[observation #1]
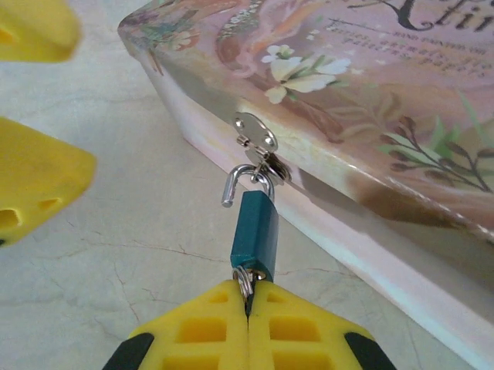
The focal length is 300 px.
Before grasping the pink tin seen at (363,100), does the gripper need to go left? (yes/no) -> No
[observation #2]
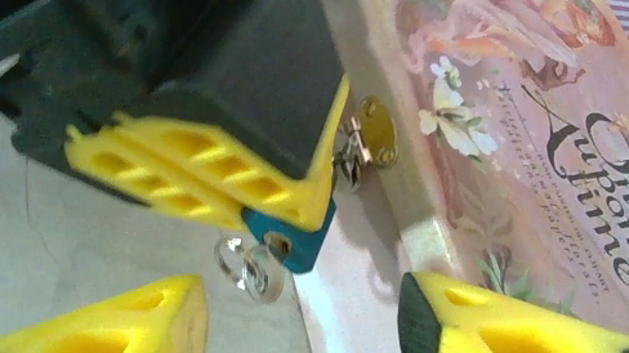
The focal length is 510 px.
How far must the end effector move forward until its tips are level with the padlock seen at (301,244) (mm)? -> 32 mm
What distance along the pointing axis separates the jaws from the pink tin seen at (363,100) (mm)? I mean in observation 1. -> 29 mm
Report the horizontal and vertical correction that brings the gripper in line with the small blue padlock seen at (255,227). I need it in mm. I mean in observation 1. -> 2 mm to the right, then 20 mm up
